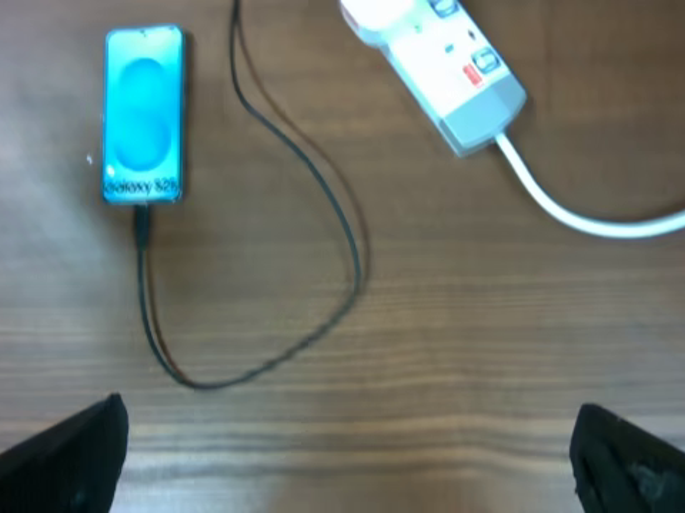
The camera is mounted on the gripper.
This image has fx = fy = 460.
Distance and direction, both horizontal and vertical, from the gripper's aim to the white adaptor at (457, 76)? Right: 78 mm and up: 50 mm
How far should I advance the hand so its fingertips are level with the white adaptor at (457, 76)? 294 mm
